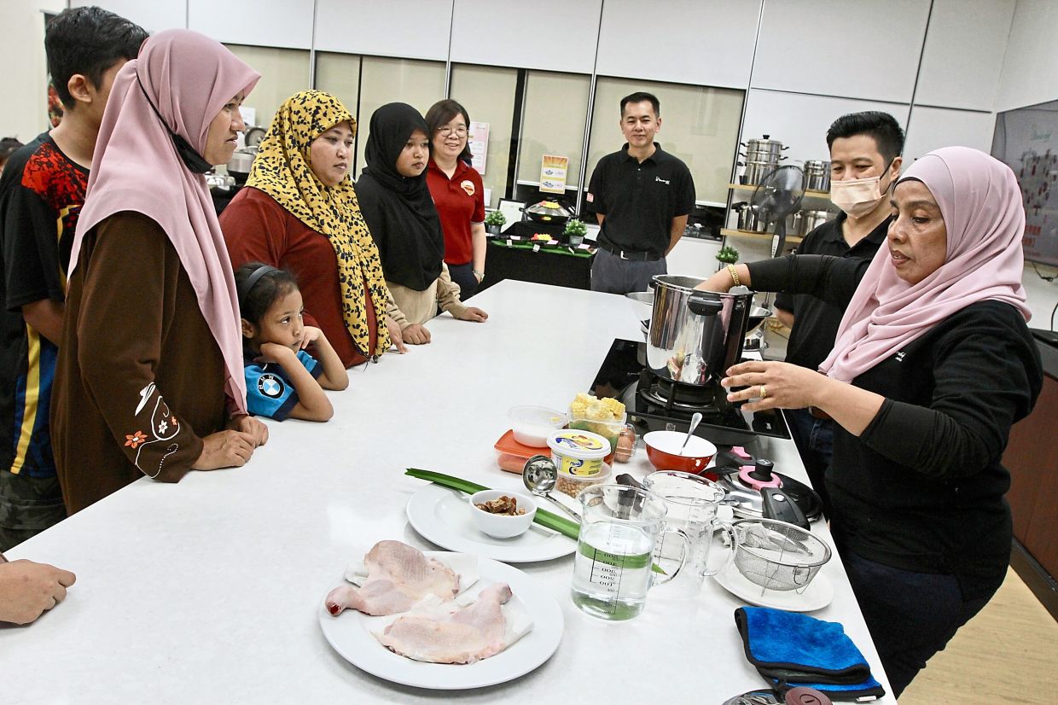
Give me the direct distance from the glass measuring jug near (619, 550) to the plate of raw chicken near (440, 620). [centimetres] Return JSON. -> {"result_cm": 23.3}
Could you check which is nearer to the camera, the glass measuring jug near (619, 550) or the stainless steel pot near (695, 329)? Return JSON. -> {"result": "glass measuring jug"}
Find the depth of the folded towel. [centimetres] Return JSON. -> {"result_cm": 114.5}
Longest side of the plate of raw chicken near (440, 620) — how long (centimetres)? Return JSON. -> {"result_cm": 27.9}
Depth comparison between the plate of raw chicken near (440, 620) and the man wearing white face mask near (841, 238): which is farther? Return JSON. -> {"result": "man wearing white face mask"}
